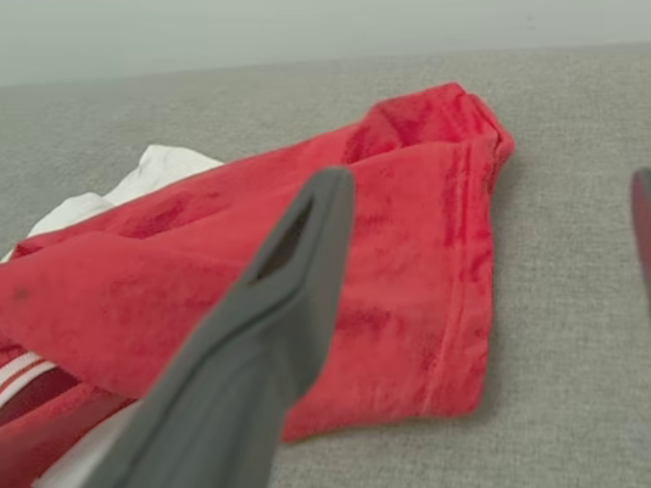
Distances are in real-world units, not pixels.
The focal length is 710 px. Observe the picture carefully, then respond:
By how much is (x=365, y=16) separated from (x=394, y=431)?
0.482m

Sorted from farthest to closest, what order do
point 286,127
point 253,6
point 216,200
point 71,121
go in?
point 253,6 → point 71,121 → point 286,127 → point 216,200

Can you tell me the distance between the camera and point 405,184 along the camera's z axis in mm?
304

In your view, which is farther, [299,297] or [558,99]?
[558,99]

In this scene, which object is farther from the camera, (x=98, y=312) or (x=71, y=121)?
(x=71, y=121)

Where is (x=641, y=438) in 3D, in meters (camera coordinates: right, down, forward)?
(0.101, 0.064, 0.220)

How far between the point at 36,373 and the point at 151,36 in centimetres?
56.5

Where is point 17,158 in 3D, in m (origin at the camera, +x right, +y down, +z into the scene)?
(-0.197, -0.058, 0.504)

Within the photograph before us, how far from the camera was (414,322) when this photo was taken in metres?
0.247

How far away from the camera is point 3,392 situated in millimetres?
260

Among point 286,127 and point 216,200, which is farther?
point 286,127

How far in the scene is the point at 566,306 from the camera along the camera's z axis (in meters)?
0.264

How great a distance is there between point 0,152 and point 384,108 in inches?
11.86

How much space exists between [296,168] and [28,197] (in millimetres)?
194

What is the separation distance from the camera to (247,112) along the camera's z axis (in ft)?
1.533

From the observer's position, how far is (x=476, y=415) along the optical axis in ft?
0.808

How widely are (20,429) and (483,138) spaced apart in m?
0.207

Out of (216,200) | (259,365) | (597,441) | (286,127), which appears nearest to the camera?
(259,365)

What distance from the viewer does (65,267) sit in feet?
0.865

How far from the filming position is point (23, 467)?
0.887 feet

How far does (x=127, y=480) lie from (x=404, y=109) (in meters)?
0.294

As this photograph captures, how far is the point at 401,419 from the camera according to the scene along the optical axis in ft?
0.838

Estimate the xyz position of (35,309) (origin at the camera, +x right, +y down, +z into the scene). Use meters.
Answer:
(-0.093, 0.020, 0.260)
